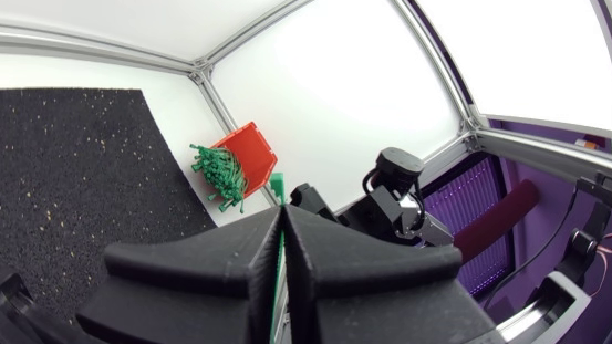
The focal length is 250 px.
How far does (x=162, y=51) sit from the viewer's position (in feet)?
1.84

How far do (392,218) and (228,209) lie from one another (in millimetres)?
450

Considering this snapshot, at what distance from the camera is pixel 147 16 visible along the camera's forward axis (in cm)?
39.4

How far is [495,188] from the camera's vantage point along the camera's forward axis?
8.178ft

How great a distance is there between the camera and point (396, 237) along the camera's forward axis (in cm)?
32.6

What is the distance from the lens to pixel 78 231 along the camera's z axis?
8.20 inches

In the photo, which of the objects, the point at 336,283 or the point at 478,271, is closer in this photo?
the point at 336,283

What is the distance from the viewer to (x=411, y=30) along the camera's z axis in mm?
719

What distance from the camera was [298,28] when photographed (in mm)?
746

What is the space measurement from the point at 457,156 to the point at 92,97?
1.04 metres

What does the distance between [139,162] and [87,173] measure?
0.12m

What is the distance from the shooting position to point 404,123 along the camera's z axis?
80.5cm

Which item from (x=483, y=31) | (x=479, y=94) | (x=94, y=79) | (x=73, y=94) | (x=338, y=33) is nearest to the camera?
(x=73, y=94)

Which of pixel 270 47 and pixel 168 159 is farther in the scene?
pixel 270 47

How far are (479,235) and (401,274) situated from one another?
9.097 ft

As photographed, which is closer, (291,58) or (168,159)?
(168,159)

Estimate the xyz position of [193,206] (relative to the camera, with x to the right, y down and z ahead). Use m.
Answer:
(-0.225, 0.074, 0.467)

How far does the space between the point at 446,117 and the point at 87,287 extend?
1.02 meters

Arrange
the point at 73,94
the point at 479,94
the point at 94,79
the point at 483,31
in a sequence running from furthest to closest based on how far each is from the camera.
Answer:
the point at 479,94 → the point at 483,31 → the point at 94,79 → the point at 73,94

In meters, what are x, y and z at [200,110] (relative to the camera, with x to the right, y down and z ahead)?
(-0.333, -0.193, 0.730)

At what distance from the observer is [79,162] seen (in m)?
0.25

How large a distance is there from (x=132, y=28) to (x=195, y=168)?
36.2 cm

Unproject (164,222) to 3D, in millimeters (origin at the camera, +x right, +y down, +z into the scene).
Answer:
(-235, 92, 370)
